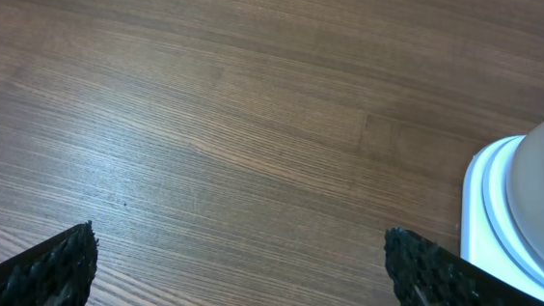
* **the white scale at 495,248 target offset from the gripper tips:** 211 millimeters right / 132 millimeters down / 124 millimeters forward.
